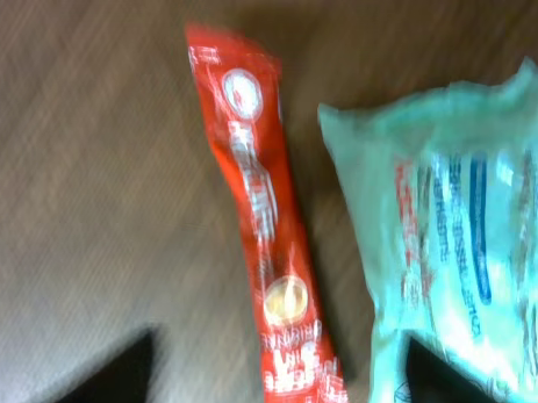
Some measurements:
Operator: Is the packet at (x=443, y=156) on the gripper's right or left side?
[A] right [B] left
Robot: A
Operator: At what distance from the camera does the packet at (x=443, y=156) appear?
[A] 0.068 m [B] 0.124 m
Robot: B
